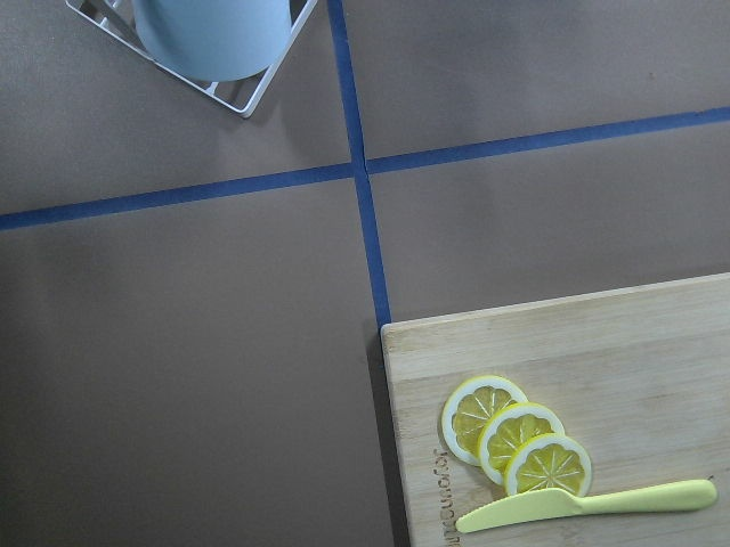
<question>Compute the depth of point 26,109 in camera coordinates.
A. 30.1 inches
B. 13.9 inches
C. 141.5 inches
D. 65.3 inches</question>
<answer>B</answer>
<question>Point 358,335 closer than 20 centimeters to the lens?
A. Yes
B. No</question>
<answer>B</answer>
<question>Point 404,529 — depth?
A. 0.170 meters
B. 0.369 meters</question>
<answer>B</answer>
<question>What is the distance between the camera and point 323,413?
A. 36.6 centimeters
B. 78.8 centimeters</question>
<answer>A</answer>
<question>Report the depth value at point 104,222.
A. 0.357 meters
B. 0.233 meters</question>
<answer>A</answer>
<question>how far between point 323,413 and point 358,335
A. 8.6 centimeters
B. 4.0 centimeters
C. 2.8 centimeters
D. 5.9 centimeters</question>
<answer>D</answer>
